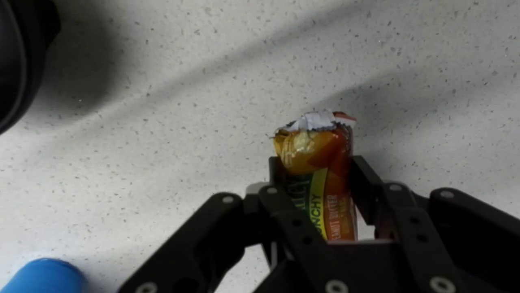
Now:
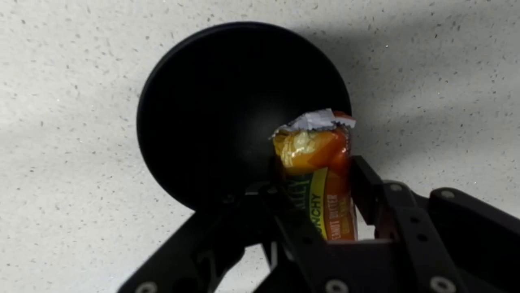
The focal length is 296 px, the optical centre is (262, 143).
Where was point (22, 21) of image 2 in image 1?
out of view
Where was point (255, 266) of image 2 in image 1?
[121, 218]
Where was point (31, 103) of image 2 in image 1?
out of view
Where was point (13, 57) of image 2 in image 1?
out of view
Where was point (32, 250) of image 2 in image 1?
out of view
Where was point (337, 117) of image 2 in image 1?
on the gripper
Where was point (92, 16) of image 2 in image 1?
out of view
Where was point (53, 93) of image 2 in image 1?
out of view
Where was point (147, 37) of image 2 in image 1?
out of view
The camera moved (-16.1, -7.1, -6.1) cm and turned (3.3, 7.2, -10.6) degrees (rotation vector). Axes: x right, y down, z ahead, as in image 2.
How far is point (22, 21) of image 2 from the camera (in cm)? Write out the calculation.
In image 1: out of view, so can't triangulate
Estimated depth ≈ 18.7 cm
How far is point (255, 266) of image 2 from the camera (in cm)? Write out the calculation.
In image 1: (121, 218)
Lens distortion: small
Corrected for the turn = (121, 218) rotated by (-3.3, -7.2, 10.6) degrees = (55, 209)
Parallax in x = 55 − 255 = -200 px
Pixels from centre = 55 − 262 = -207 px
Depth = (focal length × move right − pixels from centre × move ahead) ÷ parallax = (296 × (-16.1) − (-207) × (-6.1)) ÷ (-200) = (-4765.6 − 1262.7) ÷ (-200) = -6028.3 ÷ (-200) = 30.1 cm
